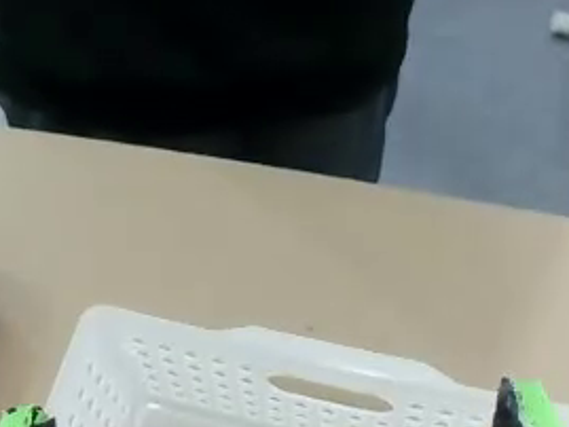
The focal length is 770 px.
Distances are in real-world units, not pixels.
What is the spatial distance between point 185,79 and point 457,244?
233 millimetres

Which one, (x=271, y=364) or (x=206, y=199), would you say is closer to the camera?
(x=271, y=364)

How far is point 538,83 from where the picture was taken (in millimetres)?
1672

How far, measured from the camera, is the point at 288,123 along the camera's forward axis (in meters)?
0.592

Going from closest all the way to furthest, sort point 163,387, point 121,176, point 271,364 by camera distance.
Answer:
point 271,364, point 163,387, point 121,176

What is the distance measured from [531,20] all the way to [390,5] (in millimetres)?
1414

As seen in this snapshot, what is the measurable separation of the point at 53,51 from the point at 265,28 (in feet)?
0.501

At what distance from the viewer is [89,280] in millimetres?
403

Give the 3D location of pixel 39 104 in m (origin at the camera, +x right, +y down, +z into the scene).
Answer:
(-0.193, -0.087, 0.581)

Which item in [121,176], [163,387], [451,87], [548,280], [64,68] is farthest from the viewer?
[451,87]

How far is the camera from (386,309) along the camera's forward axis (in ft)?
1.271

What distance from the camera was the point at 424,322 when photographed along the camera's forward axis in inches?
15.06

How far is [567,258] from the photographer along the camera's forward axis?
39.9 cm

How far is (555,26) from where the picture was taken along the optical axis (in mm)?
1768

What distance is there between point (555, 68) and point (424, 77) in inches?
12.78

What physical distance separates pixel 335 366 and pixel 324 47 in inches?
11.80

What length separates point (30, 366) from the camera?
37.5 cm

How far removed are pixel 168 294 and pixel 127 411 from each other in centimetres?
7.2

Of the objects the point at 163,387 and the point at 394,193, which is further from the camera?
the point at 394,193

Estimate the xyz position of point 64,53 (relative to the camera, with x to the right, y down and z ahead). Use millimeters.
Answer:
(-156, -114, 523)

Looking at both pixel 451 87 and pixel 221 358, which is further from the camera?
pixel 451 87

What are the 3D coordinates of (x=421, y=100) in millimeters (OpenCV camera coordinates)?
(299, -246, 1640)

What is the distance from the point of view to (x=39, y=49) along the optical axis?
52.7 centimetres
